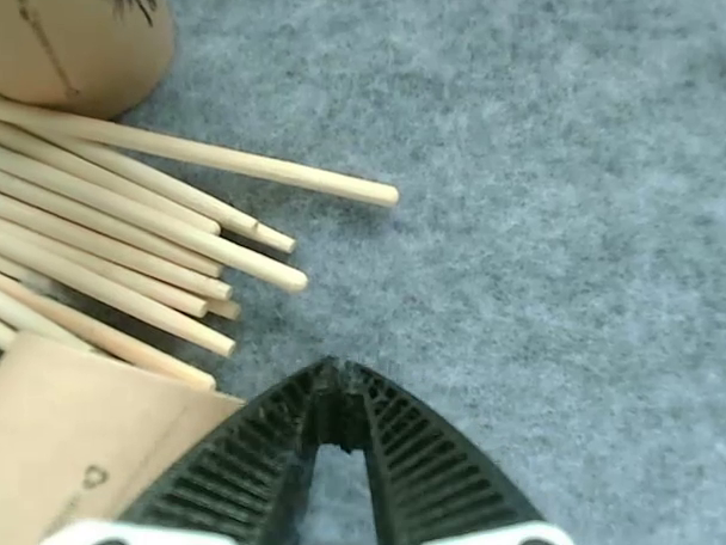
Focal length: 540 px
Prompt: So how far away from us is the spot at pixel (135, 69) in this picture? No need to be exact.
Response: about 6 inches

Prompt: Camera-to-spot at pixel (340, 187) range? No need to be exact.
Response: about 6 inches

Prompt: Estimate how far from the lens the spot at pixel (644, 257) is. No need to be exact.
Response: about 6 inches

Prompt: From where this photo was taken, how far away is the spot at pixel (462, 63)? No need to be exact.
Response: about 6 inches

Prompt: Is it the spot at pixel (510, 513) or the spot at pixel (621, 461) that's farther from the camera?
Response: the spot at pixel (621, 461)

Prompt: How far do you reckon the spot at pixel (549, 412) is from the spot at pixel (340, 187)? No need to be exact.
Response: about 3 inches

Prompt: Checking: how far is the spot at pixel (549, 412) from my camera right now? No need to be exact.
Response: about 5 inches

Prompt: How far is the spot at pixel (644, 257) located from the spot at pixel (621, 461)? No need to be exact.
Response: about 2 inches

